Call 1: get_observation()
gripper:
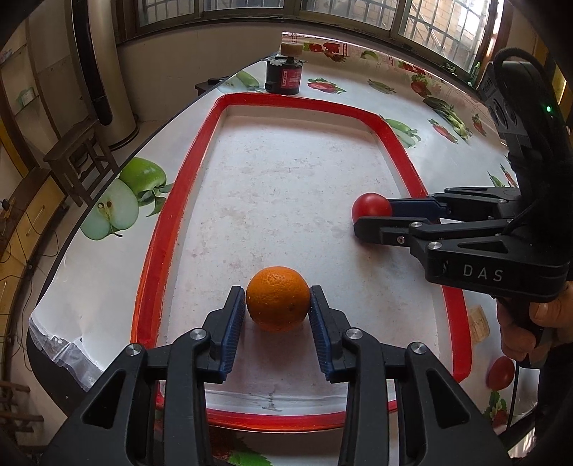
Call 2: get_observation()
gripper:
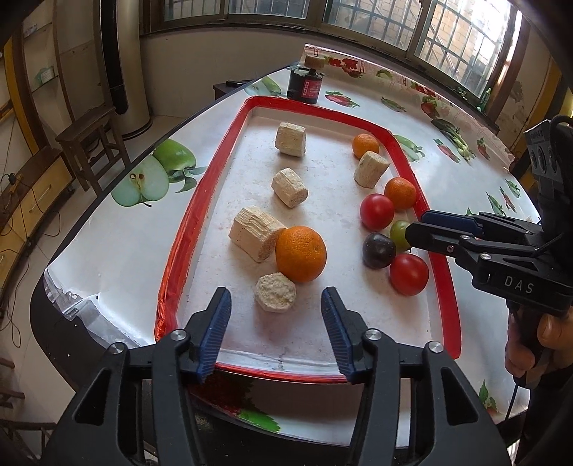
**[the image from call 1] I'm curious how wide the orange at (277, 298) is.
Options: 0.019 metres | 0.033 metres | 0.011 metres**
0.033 metres

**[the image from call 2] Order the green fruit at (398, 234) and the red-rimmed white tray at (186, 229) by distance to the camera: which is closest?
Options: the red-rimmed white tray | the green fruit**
the red-rimmed white tray

